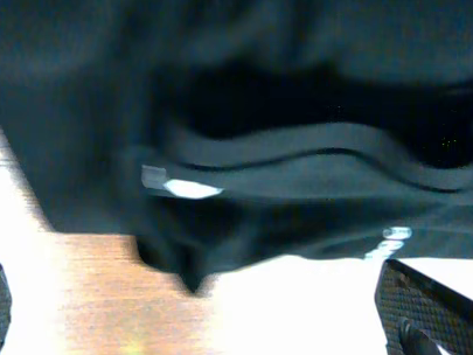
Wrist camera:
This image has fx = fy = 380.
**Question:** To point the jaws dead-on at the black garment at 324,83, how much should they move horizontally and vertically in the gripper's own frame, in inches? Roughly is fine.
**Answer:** right by 2 inches, up by 1 inch

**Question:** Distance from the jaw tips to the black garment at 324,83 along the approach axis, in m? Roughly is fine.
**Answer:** 0.10 meters

